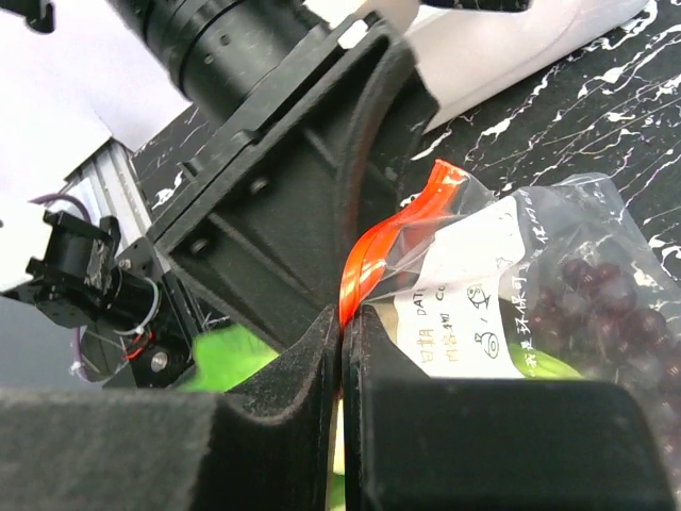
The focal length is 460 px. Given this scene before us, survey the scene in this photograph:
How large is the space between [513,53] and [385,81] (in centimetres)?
32.3

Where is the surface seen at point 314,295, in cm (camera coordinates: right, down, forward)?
(-0.9, 1.4, 15.7)

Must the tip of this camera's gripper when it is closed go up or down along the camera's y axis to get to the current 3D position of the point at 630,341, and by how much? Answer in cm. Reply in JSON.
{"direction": "down", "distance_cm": 3.6}

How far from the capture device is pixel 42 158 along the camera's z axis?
0.677m

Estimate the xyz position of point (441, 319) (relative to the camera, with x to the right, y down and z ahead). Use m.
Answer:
(0.033, 0.021, 0.148)

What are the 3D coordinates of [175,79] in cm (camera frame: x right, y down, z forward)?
(-6.6, -7.0, 18.8)

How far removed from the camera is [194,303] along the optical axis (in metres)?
0.495

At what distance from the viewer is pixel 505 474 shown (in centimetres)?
2.9

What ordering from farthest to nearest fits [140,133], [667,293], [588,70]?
[140,133]
[588,70]
[667,293]

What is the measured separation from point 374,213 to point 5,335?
64.9 cm

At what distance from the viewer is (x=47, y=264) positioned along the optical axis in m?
0.388

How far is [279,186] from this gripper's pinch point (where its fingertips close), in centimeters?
4.6

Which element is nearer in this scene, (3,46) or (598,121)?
(598,121)

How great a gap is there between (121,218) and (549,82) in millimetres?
536

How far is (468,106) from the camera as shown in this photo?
43.9 centimetres

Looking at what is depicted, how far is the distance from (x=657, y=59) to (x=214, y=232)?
1.412ft

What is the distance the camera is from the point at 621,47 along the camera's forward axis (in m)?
0.409

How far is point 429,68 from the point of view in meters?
0.377

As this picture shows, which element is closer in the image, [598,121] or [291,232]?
[291,232]

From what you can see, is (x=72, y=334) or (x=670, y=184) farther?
(x=72, y=334)

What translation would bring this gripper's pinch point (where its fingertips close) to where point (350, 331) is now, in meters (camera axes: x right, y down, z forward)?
(0.001, 0.002, -0.026)

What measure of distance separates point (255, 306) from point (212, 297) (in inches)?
0.59

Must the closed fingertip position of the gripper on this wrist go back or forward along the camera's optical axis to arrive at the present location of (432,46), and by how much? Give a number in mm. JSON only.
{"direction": "forward", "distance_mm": 207}

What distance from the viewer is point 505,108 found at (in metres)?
0.435

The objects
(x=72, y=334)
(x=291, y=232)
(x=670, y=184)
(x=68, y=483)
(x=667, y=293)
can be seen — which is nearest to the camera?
(x=68, y=483)

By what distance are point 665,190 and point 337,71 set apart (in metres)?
0.325

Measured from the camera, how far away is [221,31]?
0.171m
